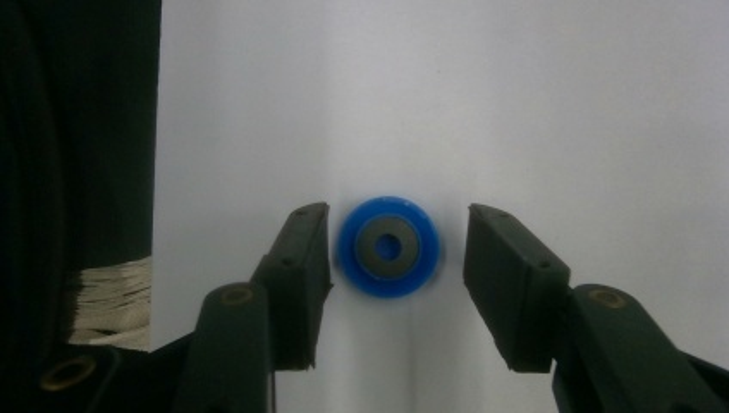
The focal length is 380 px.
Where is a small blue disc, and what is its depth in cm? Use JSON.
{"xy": [387, 245], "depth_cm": 11.4}
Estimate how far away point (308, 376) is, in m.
0.114
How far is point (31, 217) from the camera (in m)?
0.155
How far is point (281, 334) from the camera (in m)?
0.069
